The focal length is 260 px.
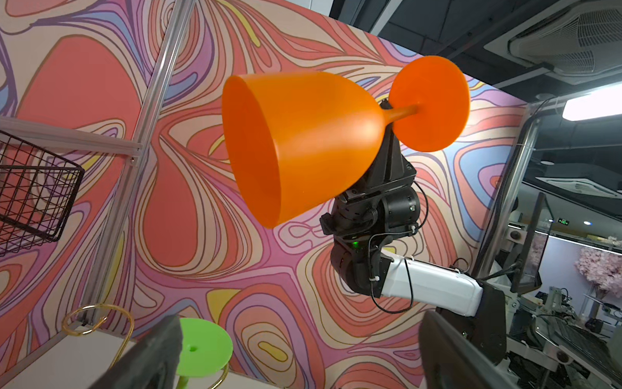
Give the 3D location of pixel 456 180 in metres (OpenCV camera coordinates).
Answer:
(0.422, -0.041, 0.793)

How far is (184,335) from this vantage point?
0.841 feet

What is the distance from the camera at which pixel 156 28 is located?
608 mm

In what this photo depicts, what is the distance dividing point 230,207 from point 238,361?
1.387 ft

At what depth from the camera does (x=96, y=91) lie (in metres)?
0.497

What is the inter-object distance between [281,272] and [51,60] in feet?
2.127

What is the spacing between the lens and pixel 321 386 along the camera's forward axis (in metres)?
0.796

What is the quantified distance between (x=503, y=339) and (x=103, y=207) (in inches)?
35.02

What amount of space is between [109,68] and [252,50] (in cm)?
34.2

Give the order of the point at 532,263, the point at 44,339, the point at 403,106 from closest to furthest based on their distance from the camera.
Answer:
1. the point at 403,106
2. the point at 44,339
3. the point at 532,263

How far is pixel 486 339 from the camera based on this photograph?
0.448 meters

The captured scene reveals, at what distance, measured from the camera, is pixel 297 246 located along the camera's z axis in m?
0.748

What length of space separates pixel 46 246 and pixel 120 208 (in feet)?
0.620

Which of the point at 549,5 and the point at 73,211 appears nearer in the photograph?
the point at 73,211

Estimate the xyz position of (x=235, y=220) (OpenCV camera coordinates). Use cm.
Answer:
(-21.6, 6.8, 72.6)

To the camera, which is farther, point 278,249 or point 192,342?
point 278,249

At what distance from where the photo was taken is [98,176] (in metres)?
0.581

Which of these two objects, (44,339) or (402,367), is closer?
(44,339)

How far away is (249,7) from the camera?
0.683 m

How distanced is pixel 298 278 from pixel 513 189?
26.14 inches

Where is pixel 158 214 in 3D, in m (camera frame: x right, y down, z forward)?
(-0.432, 0.053, 0.708)

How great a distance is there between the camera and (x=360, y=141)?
16.1 cm

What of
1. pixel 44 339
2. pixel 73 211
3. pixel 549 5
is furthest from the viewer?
pixel 549 5
